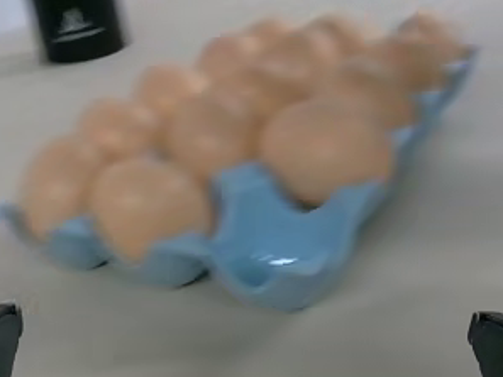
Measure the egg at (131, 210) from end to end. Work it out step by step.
Physical span: about 4.0 cm
Endpoints: (95, 225), (199, 183)
Span in pixels = sqrt((199 - 95)^2 + (225 - 183)^2) = 112 px
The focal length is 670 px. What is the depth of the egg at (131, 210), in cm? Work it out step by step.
Depth = focal length * physical span / span in pixels = 670 * 4.0 / 112 = 23.9 cm
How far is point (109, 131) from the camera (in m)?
0.274
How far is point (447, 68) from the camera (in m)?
0.318
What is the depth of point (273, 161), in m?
0.251
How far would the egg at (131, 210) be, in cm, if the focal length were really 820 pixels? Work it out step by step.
Depth = focal length * physical span / span in pixels = 820 * 4.0 / 112 = 29.3 cm
